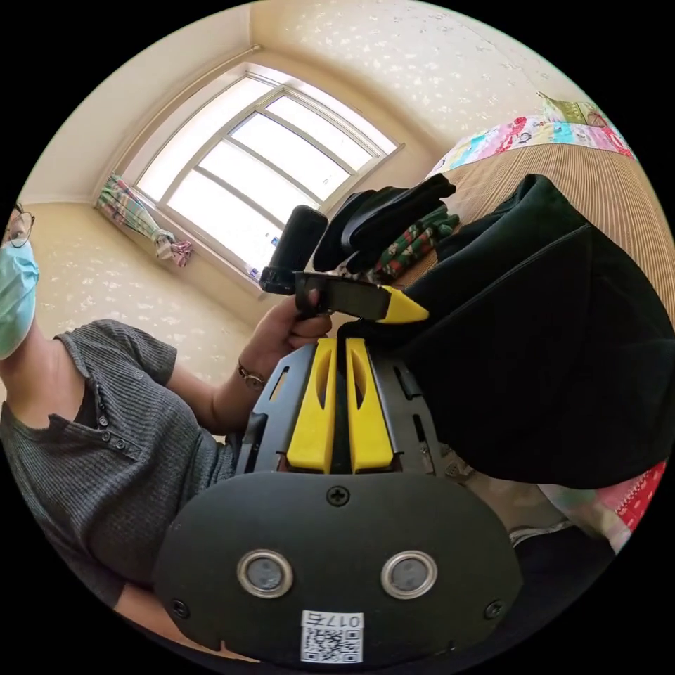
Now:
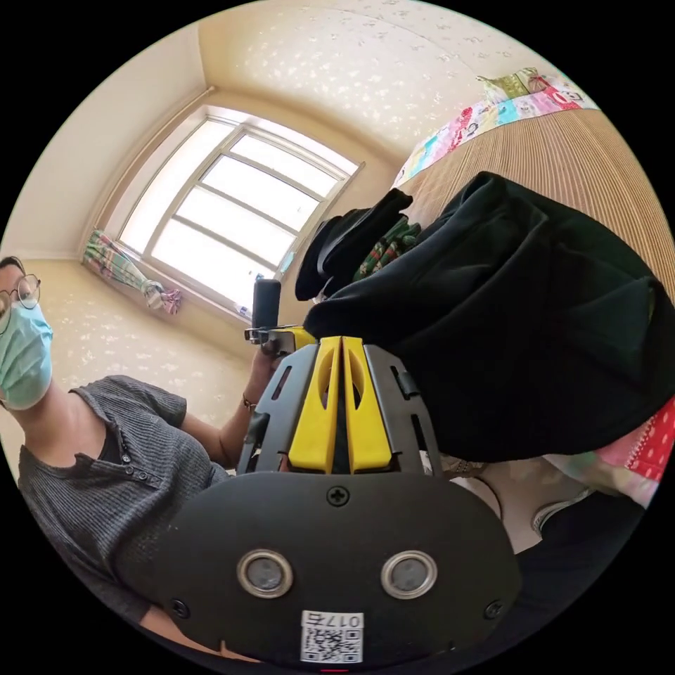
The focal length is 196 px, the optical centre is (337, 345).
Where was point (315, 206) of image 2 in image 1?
[344, 178]
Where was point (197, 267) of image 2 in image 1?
[212, 222]
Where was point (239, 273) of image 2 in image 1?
[255, 233]
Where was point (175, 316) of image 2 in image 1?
[183, 268]
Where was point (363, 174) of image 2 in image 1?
[400, 156]
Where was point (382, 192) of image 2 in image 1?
[421, 176]
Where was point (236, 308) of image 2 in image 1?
[247, 269]
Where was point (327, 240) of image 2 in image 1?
[356, 212]
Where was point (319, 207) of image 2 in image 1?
[349, 180]
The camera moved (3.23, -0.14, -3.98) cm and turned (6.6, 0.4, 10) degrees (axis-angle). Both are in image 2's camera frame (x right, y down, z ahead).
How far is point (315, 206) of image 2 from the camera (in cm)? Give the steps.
Same point in image 1: (344, 178)
Lens distortion: too large to triangulate
Depth ≈ 195.1 cm
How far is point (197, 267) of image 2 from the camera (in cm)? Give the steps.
Same point in image 1: (212, 222)
Lens distortion: too large to triangulate
Depth ≈ 176.7 cm
